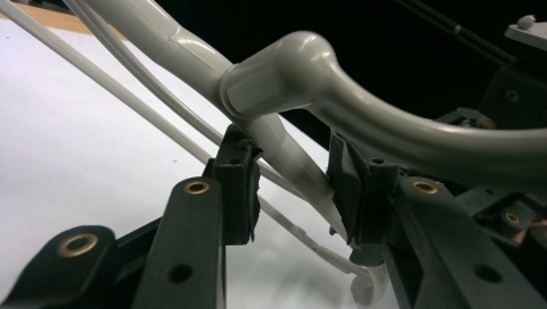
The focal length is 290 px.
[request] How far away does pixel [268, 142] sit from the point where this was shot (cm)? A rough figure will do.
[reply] 10 centimetres
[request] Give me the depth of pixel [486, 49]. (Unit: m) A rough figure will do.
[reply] 0.84 metres
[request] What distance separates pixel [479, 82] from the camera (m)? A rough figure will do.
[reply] 0.86 metres
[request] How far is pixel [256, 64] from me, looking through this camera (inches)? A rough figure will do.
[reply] 3 inches
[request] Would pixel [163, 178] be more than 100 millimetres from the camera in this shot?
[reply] yes
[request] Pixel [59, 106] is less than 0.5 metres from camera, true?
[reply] yes
